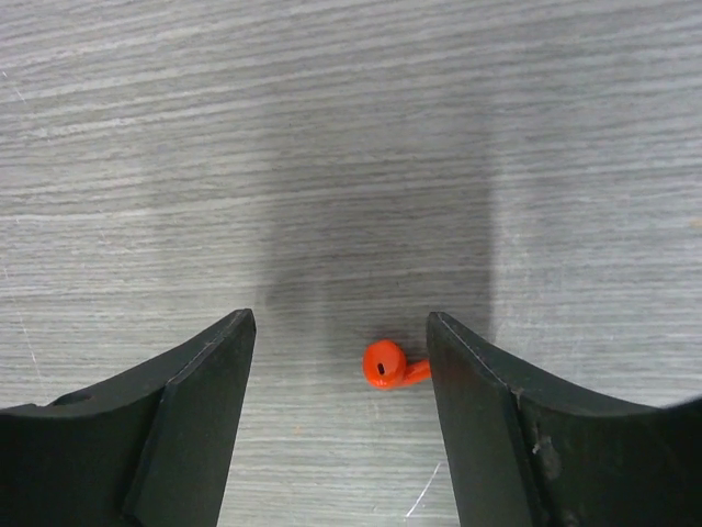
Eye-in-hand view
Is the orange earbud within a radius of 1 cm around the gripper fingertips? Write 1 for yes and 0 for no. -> 0
